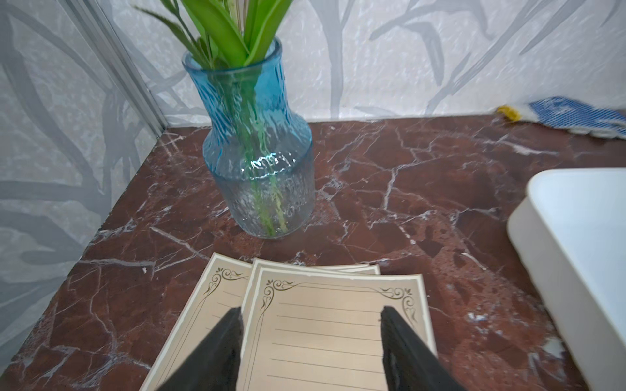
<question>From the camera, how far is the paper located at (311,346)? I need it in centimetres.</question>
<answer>About 21.7 centimeters.</answer>
